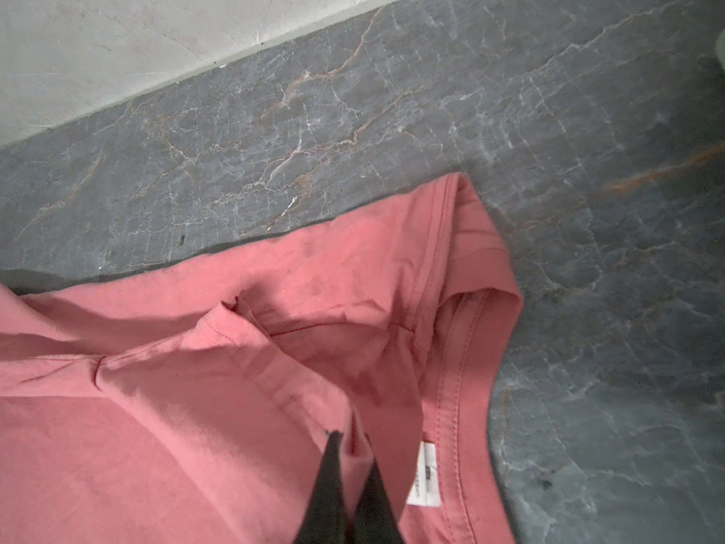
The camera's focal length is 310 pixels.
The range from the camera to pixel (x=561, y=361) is 0.15 meters.
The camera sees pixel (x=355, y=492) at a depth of 0.07 meters.
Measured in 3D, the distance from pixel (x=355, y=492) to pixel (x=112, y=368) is 0.24 meters.
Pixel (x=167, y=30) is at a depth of 0.31 meters.
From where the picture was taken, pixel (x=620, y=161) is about 0.16 meters away.
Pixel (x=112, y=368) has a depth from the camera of 0.22 meters.
